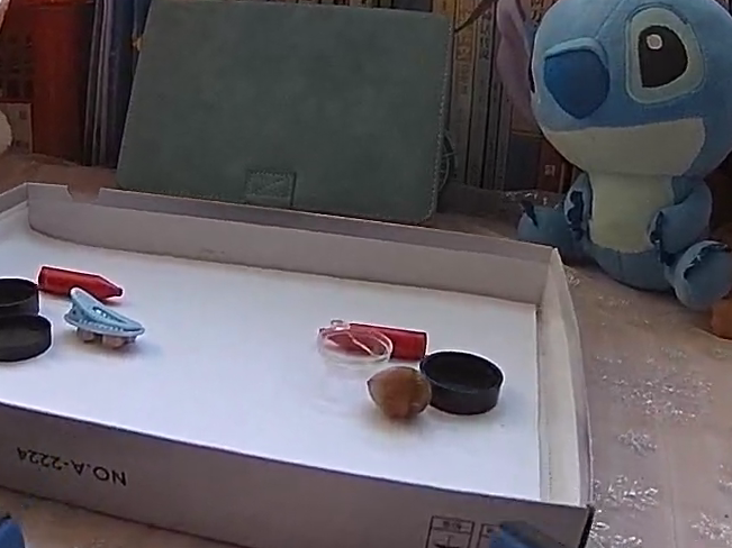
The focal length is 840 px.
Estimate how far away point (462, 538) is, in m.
0.222
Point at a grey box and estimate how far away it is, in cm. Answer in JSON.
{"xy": [344, 492], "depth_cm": 22.5}
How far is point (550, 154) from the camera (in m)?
0.553
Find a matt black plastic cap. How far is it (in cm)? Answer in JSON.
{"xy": [7, 340], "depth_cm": 35.2}
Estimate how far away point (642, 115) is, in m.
0.404
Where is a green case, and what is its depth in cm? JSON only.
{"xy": [301, 107], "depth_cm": 53.8}
